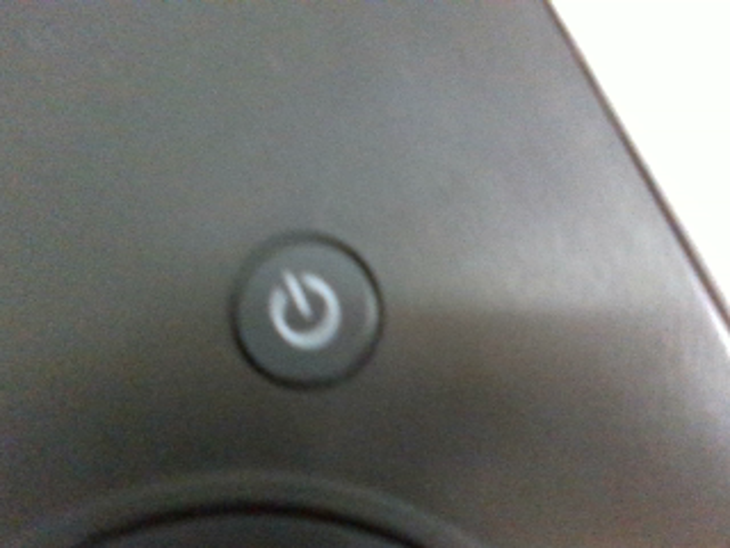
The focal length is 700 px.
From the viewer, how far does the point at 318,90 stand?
6.1 cm

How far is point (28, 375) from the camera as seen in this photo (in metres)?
0.058

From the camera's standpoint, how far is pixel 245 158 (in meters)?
0.060

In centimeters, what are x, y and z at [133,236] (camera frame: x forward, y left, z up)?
(5.9, 2.1, 0.3)

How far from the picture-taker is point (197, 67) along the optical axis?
6.2 centimetres

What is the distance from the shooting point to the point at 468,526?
5.4cm

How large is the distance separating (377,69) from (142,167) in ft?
0.072

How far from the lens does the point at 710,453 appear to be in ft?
0.177

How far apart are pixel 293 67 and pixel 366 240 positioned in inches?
0.66

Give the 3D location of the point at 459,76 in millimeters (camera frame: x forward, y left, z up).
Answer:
(60, -7, 17)

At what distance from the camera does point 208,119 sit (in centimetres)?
6.1

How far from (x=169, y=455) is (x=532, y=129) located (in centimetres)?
4.0

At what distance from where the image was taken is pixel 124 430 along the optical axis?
0.185 feet

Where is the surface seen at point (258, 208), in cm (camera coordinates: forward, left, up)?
(5.9, 1.0, 0.5)

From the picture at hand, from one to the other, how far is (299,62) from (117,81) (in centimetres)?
1.6

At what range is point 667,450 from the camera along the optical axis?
54 millimetres

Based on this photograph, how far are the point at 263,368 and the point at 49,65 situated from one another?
0.033m
